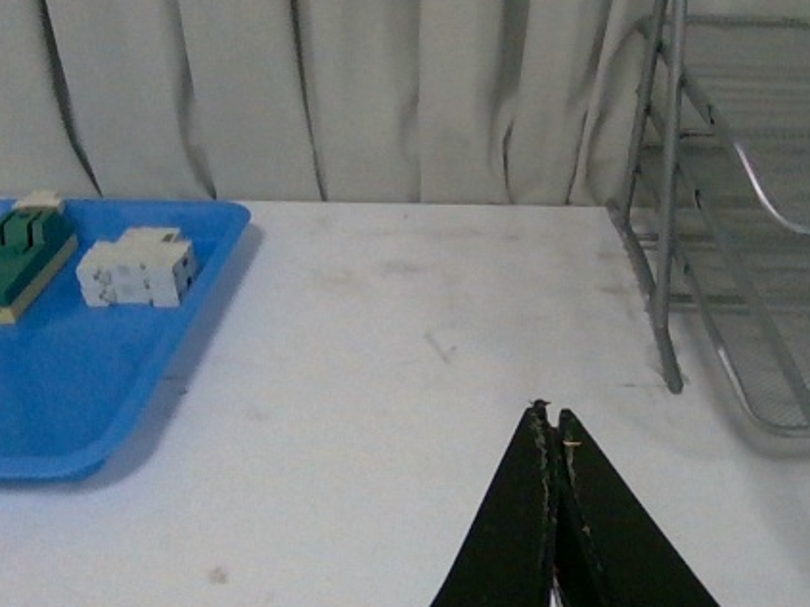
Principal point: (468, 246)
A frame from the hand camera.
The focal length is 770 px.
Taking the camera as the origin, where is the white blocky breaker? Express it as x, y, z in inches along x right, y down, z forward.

(-9.8, 0.6, 22.6)

